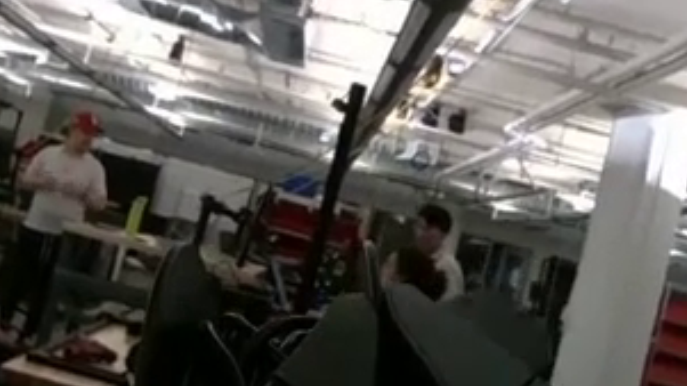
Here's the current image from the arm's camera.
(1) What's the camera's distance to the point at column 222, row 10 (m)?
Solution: 5.466
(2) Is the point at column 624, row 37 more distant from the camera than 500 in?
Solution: no
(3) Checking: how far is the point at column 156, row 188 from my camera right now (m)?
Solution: 5.630
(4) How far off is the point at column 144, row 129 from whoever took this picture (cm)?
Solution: 577.7
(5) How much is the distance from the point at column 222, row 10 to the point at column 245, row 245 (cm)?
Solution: 233.2
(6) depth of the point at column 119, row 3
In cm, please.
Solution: 541.0
